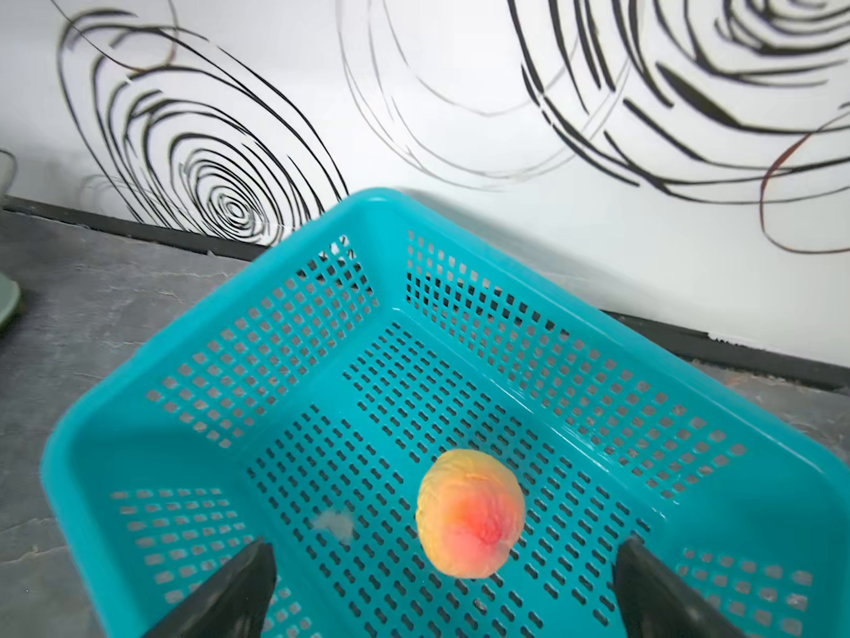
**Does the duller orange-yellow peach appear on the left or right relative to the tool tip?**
Right.

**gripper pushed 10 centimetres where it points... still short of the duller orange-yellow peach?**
Nope.

